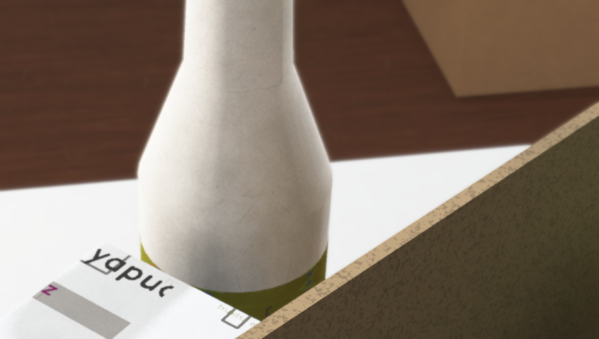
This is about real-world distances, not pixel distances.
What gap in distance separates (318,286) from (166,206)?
85mm

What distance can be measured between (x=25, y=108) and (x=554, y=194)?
57.06 inches

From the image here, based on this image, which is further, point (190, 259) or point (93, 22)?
point (93, 22)

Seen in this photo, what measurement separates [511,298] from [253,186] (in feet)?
0.28

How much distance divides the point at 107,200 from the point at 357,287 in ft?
1.02

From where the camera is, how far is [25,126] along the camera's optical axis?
5.654 ft

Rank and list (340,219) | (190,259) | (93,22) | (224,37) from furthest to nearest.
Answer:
1. (93,22)
2. (340,219)
3. (190,259)
4. (224,37)

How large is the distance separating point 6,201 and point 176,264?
0.781ft

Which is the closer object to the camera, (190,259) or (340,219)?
(190,259)

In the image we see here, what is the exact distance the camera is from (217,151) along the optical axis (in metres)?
0.37

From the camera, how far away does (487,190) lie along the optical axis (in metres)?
0.35

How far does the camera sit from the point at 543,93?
72.84 inches

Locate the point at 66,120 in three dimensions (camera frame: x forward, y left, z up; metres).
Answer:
(1.740, 0.311, 0.065)

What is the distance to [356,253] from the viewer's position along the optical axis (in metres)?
0.59

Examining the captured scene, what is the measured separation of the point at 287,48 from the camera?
14.51 inches

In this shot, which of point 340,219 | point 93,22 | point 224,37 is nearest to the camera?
point 224,37

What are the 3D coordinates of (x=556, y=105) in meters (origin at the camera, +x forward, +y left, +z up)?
(1.826, -0.360, 0.090)

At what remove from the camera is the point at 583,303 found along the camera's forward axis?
17.31 inches

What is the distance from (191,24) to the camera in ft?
1.19

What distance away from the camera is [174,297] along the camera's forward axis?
366 millimetres

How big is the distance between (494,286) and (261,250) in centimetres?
6.9

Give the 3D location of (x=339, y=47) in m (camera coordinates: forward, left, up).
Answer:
(1.926, -0.059, 0.180)
